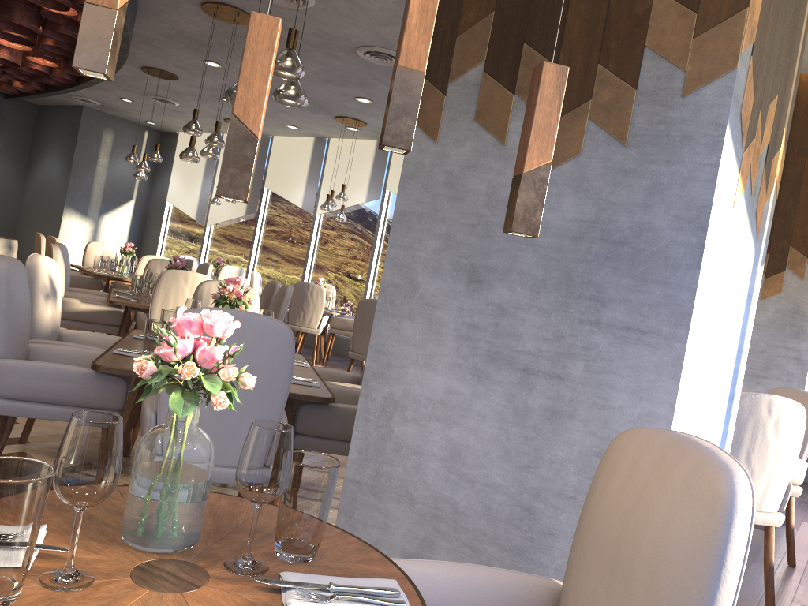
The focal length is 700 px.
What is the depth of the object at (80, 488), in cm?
102.8
